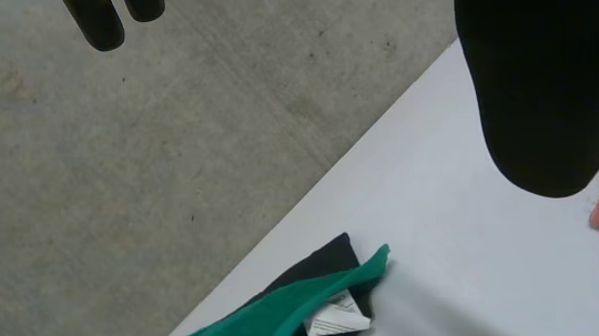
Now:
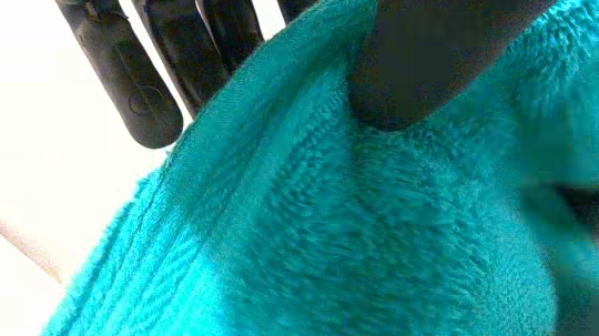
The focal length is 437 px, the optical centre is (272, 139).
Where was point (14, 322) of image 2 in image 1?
out of view
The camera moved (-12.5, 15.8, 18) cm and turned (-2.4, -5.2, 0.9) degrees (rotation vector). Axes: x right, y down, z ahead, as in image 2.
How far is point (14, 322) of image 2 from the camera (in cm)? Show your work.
Match in image 1: out of view, so can't triangulate
Depth ≈ 38.1 cm
